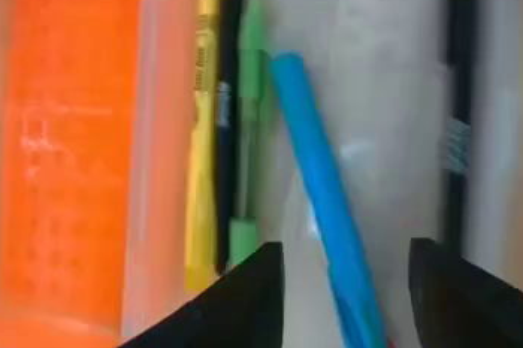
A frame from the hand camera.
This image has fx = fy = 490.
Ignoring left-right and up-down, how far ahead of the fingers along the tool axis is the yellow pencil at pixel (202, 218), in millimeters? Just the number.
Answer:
85
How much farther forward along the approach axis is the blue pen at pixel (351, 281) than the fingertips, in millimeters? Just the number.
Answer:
58
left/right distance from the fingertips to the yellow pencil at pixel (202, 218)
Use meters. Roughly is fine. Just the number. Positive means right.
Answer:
-0.05
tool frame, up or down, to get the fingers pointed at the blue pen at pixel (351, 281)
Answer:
down
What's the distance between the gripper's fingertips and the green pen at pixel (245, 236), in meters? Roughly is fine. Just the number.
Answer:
0.09
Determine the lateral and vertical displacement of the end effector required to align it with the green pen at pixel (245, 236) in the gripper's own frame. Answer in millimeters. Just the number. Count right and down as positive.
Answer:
-35, 32
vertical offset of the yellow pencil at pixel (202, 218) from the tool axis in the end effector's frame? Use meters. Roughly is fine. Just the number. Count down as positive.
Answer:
0.03
